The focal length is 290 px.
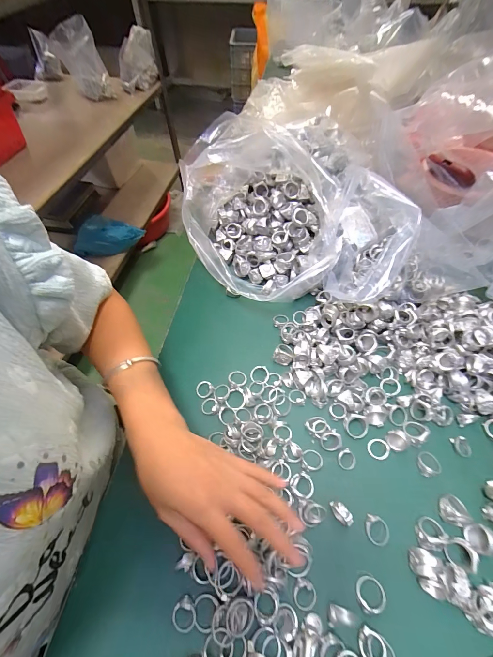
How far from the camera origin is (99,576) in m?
0.273

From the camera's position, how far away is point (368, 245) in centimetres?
41.3

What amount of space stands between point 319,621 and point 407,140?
0.710 m

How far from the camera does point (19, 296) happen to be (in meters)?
0.214

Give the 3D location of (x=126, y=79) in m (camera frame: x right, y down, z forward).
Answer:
(-0.519, -1.079, 1.241)

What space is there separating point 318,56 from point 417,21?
0.358 meters

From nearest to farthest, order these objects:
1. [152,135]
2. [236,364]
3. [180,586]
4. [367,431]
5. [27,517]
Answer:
1. [27,517]
2. [180,586]
3. [367,431]
4. [236,364]
5. [152,135]

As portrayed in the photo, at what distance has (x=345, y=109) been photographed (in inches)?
23.95

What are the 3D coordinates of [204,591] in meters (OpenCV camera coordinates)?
(-0.038, 0.239, 0.260)

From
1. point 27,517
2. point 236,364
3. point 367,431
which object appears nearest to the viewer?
point 27,517

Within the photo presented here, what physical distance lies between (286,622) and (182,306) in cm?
37.7

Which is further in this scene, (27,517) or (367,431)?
(367,431)

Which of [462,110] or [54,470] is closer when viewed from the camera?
[54,470]

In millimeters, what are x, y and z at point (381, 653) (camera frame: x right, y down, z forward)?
(111, 268, 236)

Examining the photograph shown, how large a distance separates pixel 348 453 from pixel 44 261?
34.5cm

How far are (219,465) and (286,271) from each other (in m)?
0.308

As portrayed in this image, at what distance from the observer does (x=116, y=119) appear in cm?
115.1

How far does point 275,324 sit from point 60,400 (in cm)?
28.0

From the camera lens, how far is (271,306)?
1.462 feet

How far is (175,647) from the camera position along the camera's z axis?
242 mm

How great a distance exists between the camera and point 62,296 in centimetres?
22.8

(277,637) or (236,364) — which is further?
(236,364)

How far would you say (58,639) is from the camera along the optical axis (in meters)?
0.251
